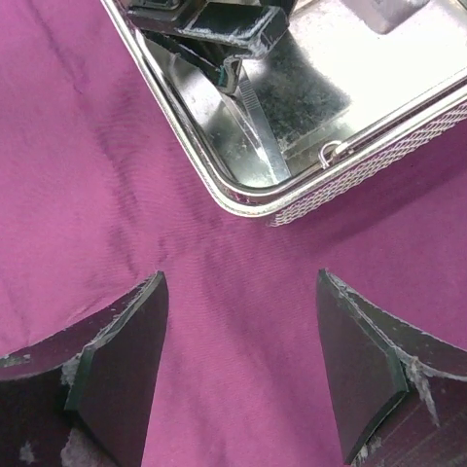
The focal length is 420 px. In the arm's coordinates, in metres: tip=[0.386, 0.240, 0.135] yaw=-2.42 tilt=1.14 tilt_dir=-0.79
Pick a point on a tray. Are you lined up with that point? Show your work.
Tray: at (363, 91)
Where the gripper would land if lowered straight down: (266, 307)
Gap right in the picture ≈ 0.069 m
Gap up in the picture ≈ 0.143 m
Picture right, in the arm's axes = (cos(yaw), sin(yaw)) = (cos(-2.42), sin(-2.42)) = (-0.751, -0.661)
Picture up, in the arm's axes = (-sin(yaw), cos(yaw)) = (0.661, -0.751)
Move = gap right × picture right + gap up × picture up = 0.069 × (-0.751, -0.661) + 0.143 × (0.661, -0.751) = (0.043, -0.153) m
Goal = tip + move = (0.386, 0.240) + (0.043, -0.153) = (0.429, 0.087) m
Length of the move = √(0.043² + (-0.153)²) = 0.159 m
Lined up (within 0.02 m)? 0.159 ≥ 0.02, so no
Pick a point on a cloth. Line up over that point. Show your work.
Cloth: at (21, 197)
Where the gripper would land if lowered straight down: (266, 307)
Gap right in the picture ≈ -0.181 m
Gap up in the picture ≈ 0.083 m
Picture right, in the arm's axes = (cos(yaw), sin(yaw)) = (cos(-2.42), sin(-2.42)) = (-0.751, -0.661)
Picture up, in the arm's axes = (-sin(yaw), cos(yaw)) = (0.661, -0.751)
Move = gap right × picture right + gap up × picture up = -0.181 × (-0.751, -0.661) + 0.083 × (0.661, -0.751) = (0.191, 0.057) m
Goal = tip + move = (0.386, 0.240) + (0.191, 0.057) = (0.577, 0.297) m
Length of the move = √(0.191² + 0.057²) = 0.199 m
Lined up to begin with (within 0.02 m)? 0.199 ≥ 0.02, so no
